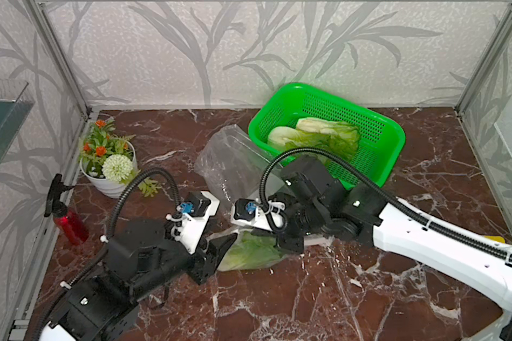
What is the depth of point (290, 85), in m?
1.193
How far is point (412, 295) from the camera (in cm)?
86.8
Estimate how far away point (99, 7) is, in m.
1.007
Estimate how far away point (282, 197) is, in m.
0.705
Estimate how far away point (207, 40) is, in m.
1.087
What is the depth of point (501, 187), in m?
1.092
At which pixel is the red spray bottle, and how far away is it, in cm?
(75, 231), 91.6 cm
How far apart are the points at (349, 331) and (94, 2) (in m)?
0.968
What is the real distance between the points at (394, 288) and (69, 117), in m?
1.014
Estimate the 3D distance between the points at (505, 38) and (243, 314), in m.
0.954
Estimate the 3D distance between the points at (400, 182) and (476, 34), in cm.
45.4
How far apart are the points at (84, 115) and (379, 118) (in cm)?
89.4
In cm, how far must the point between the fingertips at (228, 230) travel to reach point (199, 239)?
10.5
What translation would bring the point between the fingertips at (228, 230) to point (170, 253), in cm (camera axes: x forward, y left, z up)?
-10.6, 8.1, -1.1
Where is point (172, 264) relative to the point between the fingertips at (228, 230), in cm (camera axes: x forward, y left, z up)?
-11.2, 7.5, -2.6
